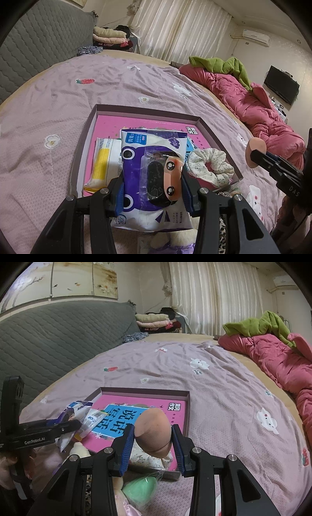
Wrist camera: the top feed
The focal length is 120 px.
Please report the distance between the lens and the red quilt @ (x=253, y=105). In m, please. 0.615 metres
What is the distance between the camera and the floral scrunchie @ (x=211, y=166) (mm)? 225 millimetres
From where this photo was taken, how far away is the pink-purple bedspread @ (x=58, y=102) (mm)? 238 millimetres
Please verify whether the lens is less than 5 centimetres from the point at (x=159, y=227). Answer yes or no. no
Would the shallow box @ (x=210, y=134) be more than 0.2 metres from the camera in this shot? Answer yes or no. yes
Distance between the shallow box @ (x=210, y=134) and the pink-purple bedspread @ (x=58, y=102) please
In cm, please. 43.1 centimetres
